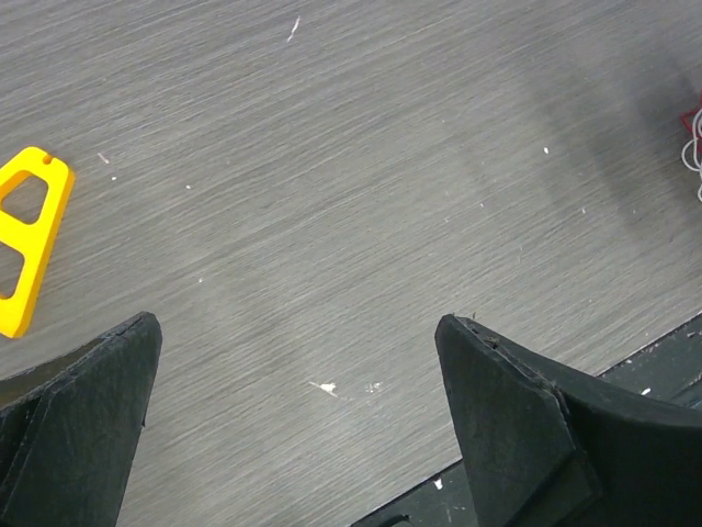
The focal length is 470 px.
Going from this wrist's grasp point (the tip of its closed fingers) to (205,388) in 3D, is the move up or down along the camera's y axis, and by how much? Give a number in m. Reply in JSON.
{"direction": "down", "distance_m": 0.075}

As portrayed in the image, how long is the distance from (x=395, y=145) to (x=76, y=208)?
0.257m

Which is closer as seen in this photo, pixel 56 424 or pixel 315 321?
pixel 56 424

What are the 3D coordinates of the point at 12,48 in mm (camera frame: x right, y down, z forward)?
(-261, -165, 343)

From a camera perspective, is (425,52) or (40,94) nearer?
(40,94)

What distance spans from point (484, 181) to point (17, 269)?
375 millimetres

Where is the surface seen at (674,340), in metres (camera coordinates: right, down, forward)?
(0.282, 0.068, 0.435)

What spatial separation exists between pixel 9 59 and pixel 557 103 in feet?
1.497

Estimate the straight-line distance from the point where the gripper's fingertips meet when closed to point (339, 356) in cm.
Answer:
22.9

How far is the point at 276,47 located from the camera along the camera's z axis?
1.273 feet

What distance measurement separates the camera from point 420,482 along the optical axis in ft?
1.227

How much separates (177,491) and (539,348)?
30.7 cm

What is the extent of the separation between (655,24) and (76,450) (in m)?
0.575

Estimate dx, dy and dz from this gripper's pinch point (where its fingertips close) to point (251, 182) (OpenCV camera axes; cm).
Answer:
(-6.4, -8.3, 22.3)

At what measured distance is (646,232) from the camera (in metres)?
0.441

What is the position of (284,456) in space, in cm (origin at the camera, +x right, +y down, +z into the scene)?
(-5.0, 14.5, 35.4)

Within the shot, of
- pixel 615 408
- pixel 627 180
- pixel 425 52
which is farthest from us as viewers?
pixel 627 180

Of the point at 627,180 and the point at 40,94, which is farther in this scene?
the point at 627,180

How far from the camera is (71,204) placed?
341mm

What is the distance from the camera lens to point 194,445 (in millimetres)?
341

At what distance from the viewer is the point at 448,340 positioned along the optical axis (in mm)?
142

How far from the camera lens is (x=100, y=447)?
0.099 metres

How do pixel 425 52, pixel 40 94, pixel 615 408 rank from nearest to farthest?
pixel 615 408 → pixel 40 94 → pixel 425 52

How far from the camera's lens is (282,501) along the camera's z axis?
1.150 feet

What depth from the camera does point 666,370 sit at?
16.90 inches

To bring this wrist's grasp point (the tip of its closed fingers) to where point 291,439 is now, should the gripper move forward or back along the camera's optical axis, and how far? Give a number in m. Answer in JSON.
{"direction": "forward", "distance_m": 0.208}

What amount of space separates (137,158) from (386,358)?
0.249 m
